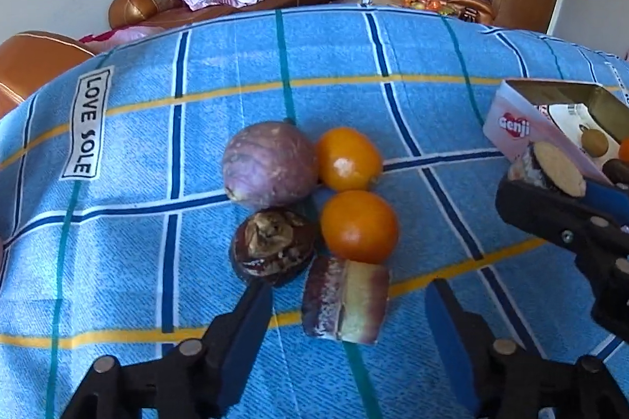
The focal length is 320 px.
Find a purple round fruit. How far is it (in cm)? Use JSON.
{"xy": [270, 162], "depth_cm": 13.3}
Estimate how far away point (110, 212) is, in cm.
14.8
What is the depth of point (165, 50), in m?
0.19
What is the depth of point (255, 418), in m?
0.10
